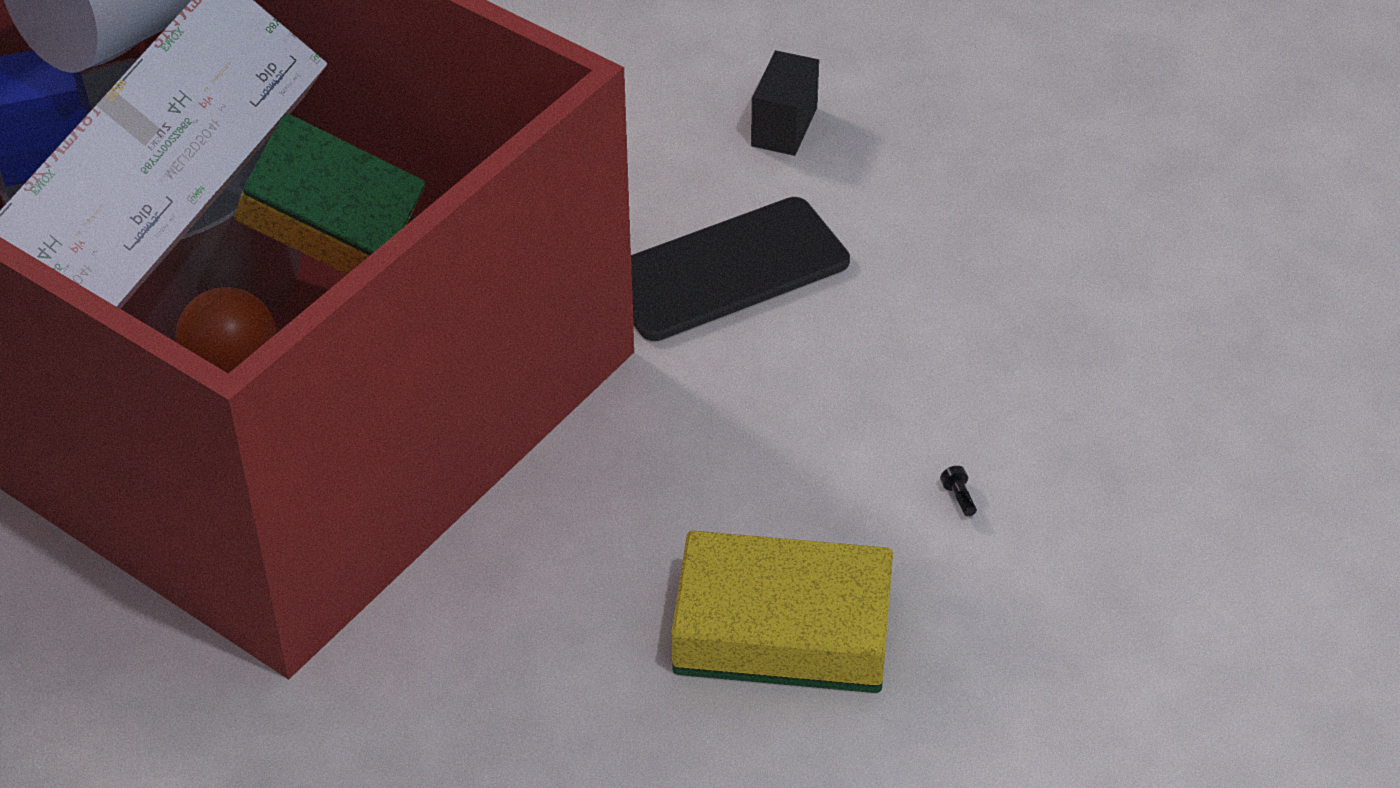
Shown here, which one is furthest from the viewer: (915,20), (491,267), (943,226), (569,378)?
(915,20)

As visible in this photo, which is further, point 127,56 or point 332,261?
point 127,56

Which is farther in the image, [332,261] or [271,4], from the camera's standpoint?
[271,4]

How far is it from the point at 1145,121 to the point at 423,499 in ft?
1.868

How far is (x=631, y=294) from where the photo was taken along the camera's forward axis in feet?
4.728

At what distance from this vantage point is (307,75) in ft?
4.469

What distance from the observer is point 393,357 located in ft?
4.123

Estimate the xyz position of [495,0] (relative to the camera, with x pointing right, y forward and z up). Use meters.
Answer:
(-0.141, 1.707, 0.272)

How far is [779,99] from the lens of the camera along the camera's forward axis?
157.1cm

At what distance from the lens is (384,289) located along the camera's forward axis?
122.1 centimetres

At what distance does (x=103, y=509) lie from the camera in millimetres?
1331

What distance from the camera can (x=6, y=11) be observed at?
4.841 ft

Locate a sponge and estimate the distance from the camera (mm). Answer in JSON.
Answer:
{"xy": [782, 611], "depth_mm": 1300}

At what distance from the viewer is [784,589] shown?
131.0cm

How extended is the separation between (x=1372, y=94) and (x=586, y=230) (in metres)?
0.586

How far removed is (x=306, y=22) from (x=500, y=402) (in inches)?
10.60

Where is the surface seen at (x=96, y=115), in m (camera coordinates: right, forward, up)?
(-0.322, 1.318, 0.148)

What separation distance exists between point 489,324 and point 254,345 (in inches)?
6.15
